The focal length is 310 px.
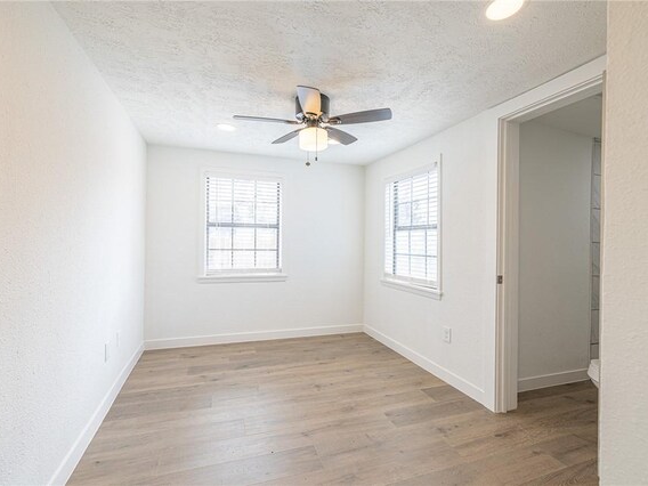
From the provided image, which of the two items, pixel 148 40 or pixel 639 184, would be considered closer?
pixel 639 184

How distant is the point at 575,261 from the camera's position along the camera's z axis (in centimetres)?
299

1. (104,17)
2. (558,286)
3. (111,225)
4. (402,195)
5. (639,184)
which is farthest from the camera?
(402,195)

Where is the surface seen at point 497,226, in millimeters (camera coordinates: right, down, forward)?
(1349, -128, 2396)

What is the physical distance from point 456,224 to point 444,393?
1.51 m

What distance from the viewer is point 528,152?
9.31ft

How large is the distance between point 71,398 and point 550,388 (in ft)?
12.2

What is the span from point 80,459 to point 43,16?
2.33m

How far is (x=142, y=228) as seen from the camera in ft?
11.2

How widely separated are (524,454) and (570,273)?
6.07ft

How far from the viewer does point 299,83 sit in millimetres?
2151

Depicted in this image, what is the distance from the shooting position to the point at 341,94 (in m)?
2.29

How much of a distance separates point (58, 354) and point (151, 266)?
85.8 inches

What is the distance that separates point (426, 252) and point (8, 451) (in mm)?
3229

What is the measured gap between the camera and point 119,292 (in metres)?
2.59

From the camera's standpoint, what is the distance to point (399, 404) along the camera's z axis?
2.49 meters

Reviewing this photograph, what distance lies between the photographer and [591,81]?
182 centimetres

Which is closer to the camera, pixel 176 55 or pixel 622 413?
pixel 622 413

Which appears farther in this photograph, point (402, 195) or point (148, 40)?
point (402, 195)

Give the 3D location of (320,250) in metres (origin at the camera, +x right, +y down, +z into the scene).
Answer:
(-0.05, 0.10, 4.30)

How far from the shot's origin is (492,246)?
2443 millimetres

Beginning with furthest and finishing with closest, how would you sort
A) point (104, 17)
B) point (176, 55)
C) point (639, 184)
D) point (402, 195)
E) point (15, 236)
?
1. point (402, 195)
2. point (176, 55)
3. point (104, 17)
4. point (15, 236)
5. point (639, 184)

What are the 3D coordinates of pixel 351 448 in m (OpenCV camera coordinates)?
(0.18, 1.30, 1.94)
